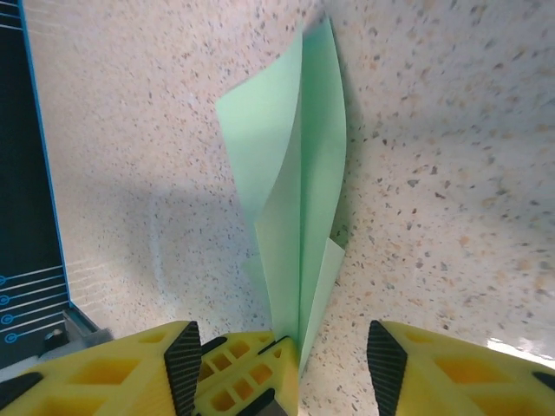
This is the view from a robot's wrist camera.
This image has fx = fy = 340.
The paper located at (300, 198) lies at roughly 0.184 meters from the camera.
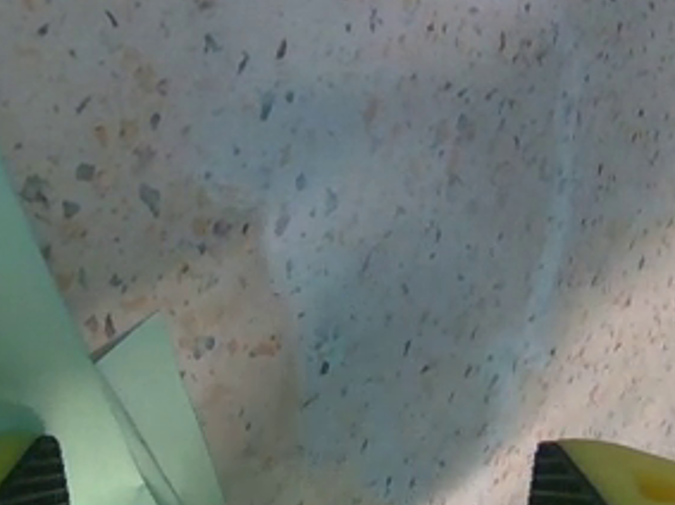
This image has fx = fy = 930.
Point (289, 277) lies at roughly 0.125 meters from the camera.
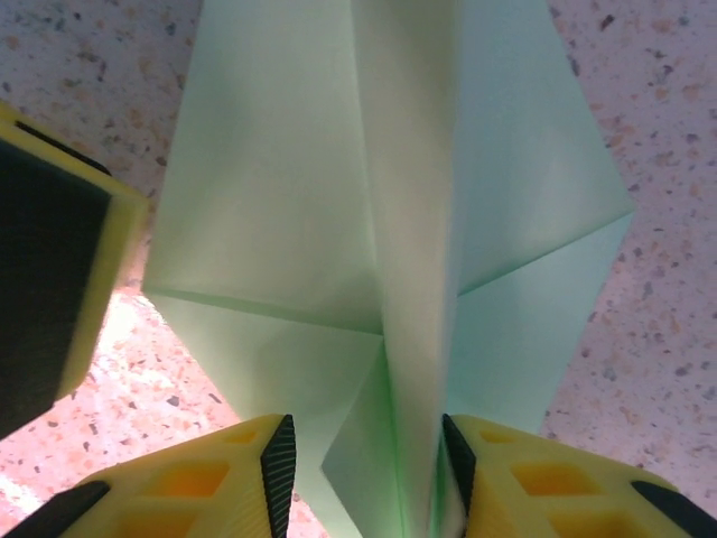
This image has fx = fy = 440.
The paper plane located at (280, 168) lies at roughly 0.100 meters from the camera.
